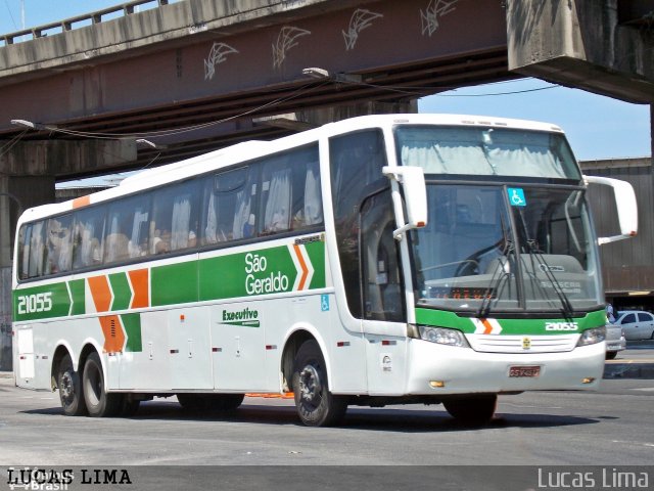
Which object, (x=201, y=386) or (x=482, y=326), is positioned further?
(x=201, y=386)

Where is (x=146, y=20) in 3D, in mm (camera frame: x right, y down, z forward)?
(-4982, -6195, 34281)

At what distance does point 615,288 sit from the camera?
66.1 metres

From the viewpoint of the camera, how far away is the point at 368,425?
15062mm

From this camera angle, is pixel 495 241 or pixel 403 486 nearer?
pixel 403 486

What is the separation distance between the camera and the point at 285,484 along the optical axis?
9.07 m

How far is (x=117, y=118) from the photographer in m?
38.3

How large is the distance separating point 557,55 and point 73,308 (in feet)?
34.1

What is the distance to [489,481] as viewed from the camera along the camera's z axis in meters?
9.08

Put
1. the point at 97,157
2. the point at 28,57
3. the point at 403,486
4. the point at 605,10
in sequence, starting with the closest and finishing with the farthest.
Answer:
1. the point at 403,486
2. the point at 605,10
3. the point at 28,57
4. the point at 97,157

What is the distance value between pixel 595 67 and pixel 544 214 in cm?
1179

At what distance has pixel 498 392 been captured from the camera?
1345 centimetres

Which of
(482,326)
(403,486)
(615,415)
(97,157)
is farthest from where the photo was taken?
(97,157)

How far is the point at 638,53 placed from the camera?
25.7 metres

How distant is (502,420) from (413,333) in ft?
9.04

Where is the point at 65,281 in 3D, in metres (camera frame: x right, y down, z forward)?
(-4.47, 0.62, 21.25)

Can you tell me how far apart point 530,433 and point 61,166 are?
3516 cm

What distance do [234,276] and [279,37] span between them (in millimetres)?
16414

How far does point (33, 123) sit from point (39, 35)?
9.42 ft

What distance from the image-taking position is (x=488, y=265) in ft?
43.4

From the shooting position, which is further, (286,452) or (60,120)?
(60,120)

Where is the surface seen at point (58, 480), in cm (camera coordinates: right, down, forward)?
(-204, 179, 945)

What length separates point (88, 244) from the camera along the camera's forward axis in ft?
67.6
